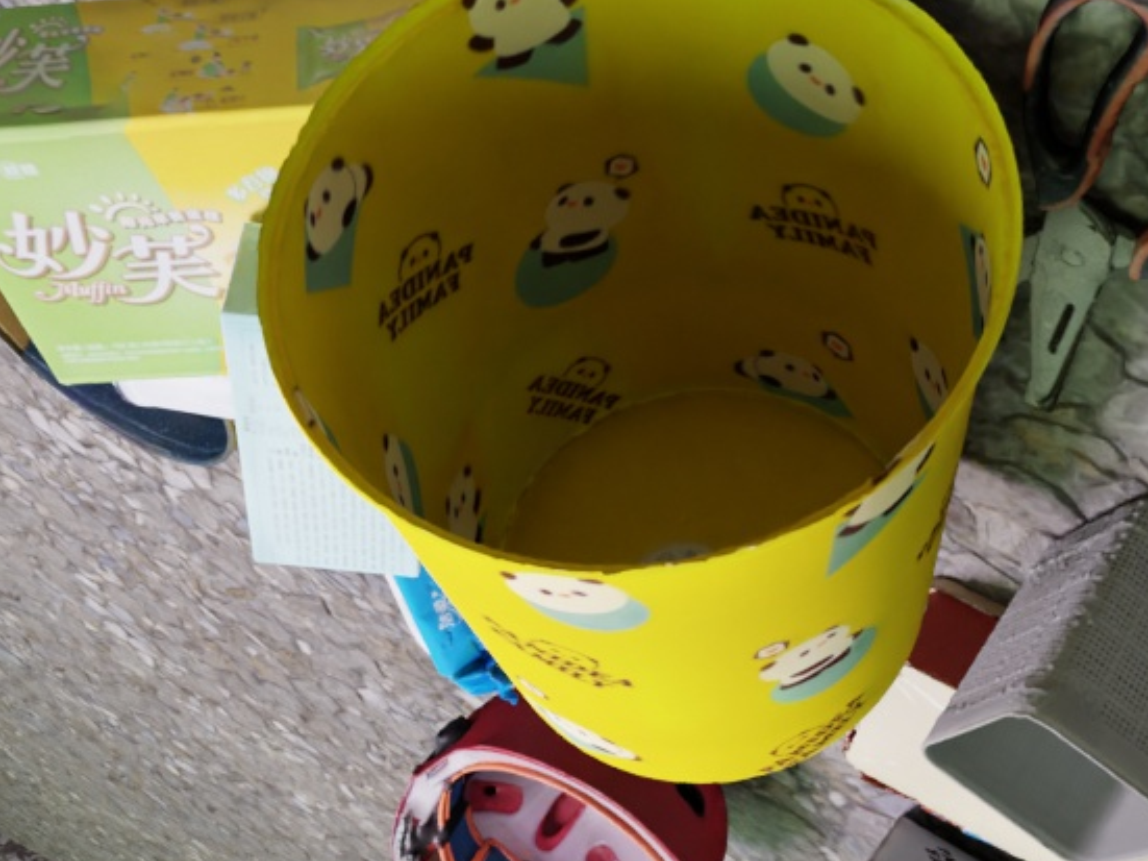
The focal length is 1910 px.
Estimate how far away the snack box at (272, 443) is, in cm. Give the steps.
Opposite edges: (245, 225), (410, 577)
Actual span ≈ 16.0 cm
Span in the image = sqrt((410 - 245)^2 + (577 - 225)^2) = 389 px
Depth = focal length * actual span / span in the image = 1910 * 16.0 / 389 = 78.6 cm
